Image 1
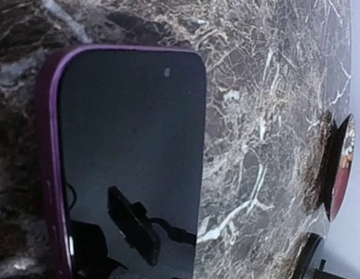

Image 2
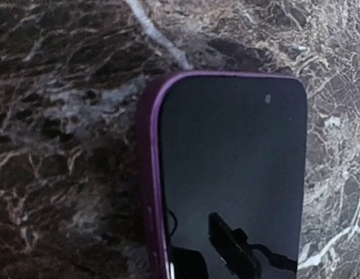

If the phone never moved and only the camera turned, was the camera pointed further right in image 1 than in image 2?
yes

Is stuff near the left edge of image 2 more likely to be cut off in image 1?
yes

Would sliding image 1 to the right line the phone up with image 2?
yes

